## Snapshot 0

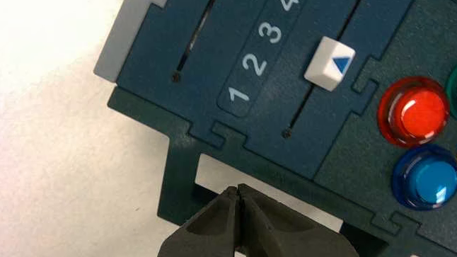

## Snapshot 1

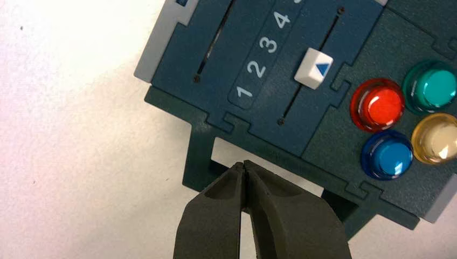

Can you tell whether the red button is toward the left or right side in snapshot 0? right
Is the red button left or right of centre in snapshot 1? right
